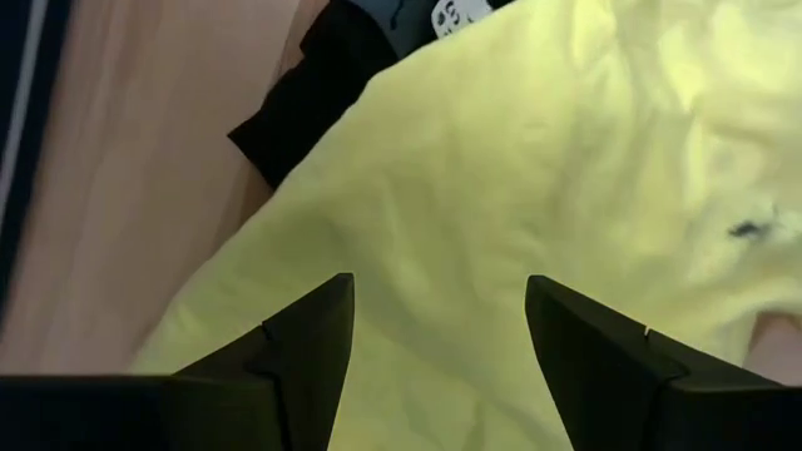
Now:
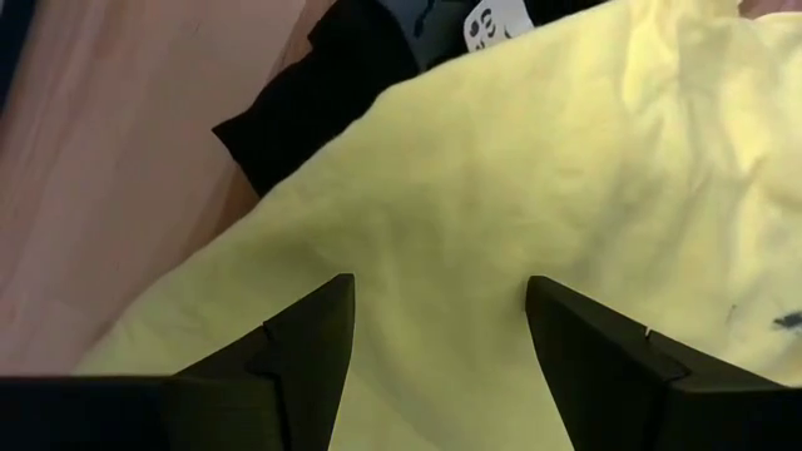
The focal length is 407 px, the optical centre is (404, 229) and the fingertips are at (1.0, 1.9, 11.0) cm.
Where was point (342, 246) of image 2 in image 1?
[354, 211]
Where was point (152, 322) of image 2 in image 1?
[197, 309]
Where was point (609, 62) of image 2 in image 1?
[558, 31]
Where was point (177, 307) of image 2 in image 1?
[217, 291]
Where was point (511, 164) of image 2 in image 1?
[486, 123]
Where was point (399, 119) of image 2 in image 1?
[387, 99]
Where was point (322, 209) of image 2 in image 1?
[333, 184]
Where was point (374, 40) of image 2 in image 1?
[358, 41]
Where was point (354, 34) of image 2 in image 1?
[340, 38]
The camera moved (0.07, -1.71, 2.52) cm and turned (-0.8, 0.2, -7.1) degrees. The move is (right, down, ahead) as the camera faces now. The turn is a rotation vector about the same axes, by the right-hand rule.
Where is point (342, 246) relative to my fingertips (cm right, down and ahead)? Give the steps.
Same point in image 1: (354, 211)
Lens distortion: small
Without the rotation = (354, 211) rotated by (0.8, -0.2, 7.1) degrees = (355, 199)
Parallax in y = 199 - 246 = -47 px
Pixels from centre = 199 - 229 = -30 px
Depth = (focal length × move down - pixels from centre × move ahead) / parallax = (407 × (-1.71) - (-30) × 2.52) / (-47) = (-695.97 - (-75.6)) / (-47) = -620.37 / (-47) = 13.2 cm
Right of the camera = (x - centre x) × depth / focal length = (342 - 404) × 13.2 / 407 = -2.0 cm
Down from the camera = (y - centre y) × depth / focal length = (246 - 229) × 13.2 / 407 = 0.6 cm
From the fingertips = (right, down, depth) - fingertips = (-2.0, 0.6, 13.2) - (1.0, 1.9, 11.0) = (-3.0, -1.3, 2.2) cm
Is that point where the fingertips would close? no
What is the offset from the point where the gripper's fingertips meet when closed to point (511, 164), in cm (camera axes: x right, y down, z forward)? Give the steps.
Same point in image 1: (486, 123)
Lens distortion: small
Without the rotation = (486, 123) rotated by (0.8, -0.2, 7.1) degrees = (498, 128)
Parallax in y = 128 - 164 = -36 px
Pixels from centre = 128 - 229 = -101 px
Depth = (focal length × move down - pixels from centre × move ahead) / parallax = (407 × (-1.71) - (-101) × 2.52) / (-36) = (-695.97 - (-254.52)) / (-36) = -441.45 / (-36) = 12.3 cm
Right of the camera = (x - centre x) × depth / focal length = (511 - 404) × 12.3 / 407 = 3.2 cm
Down from the camera = (y - centre y) × depth / focal length = (164 - 229) × 12.3 / 407 = -2.0 cm
From the fingertips = (right, down, depth) - fingertips = (3.2, -2.0, 12.3) - (1.0, 1.9, 11.0) = (2.2, -3.9, 1.3) cm
Is that point where the fingertips would close? no
